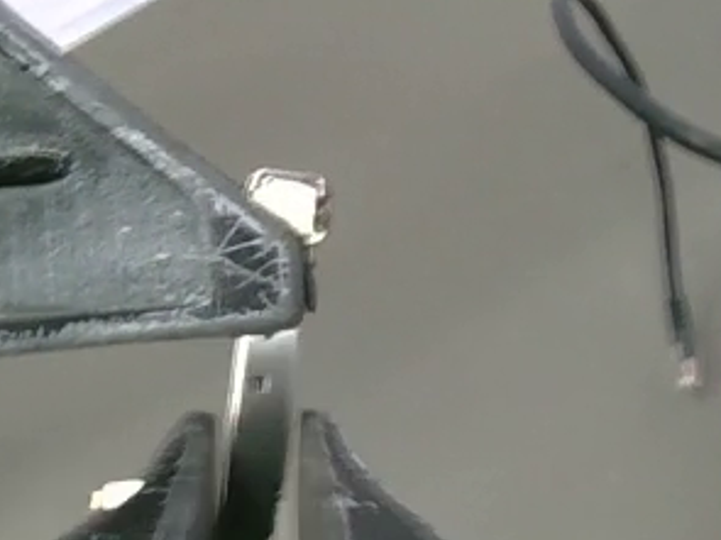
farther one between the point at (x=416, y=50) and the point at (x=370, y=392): point at (x=416, y=50)
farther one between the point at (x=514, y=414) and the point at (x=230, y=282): point at (x=514, y=414)
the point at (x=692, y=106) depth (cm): 56.9
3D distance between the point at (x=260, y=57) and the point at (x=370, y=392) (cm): 24.7
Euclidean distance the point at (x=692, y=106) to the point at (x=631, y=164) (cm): 5.3
